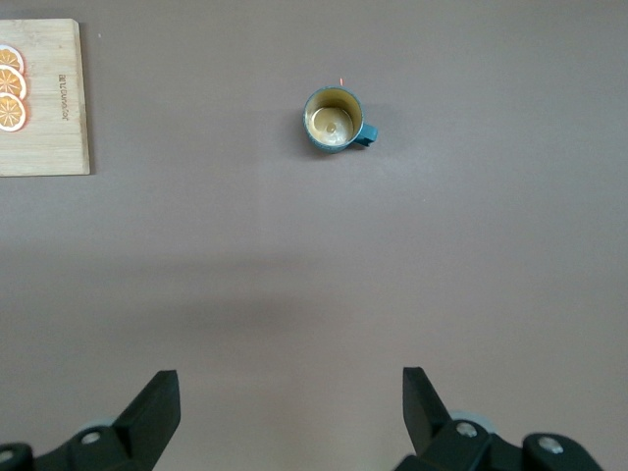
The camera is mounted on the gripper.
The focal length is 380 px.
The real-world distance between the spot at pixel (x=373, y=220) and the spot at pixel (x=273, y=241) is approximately 17 cm.
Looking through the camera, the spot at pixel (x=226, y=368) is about 65 cm away.
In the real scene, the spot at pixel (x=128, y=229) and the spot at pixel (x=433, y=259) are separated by 51 cm, point to point.
